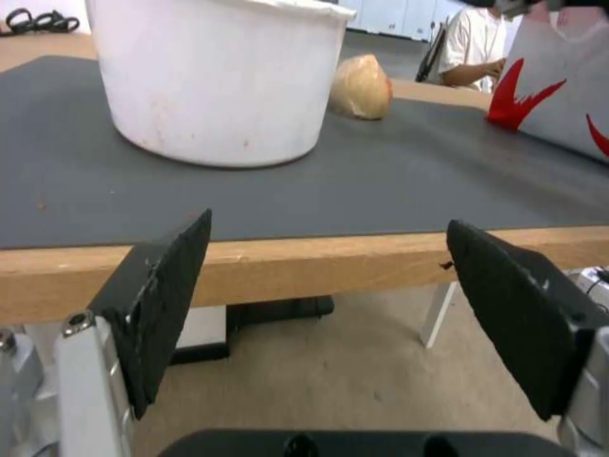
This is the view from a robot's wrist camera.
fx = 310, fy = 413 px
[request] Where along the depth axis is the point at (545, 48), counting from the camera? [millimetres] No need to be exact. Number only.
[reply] 468
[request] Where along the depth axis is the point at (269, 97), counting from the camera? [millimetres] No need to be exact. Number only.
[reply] 245
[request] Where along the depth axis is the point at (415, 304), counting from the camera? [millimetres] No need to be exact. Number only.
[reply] 1454
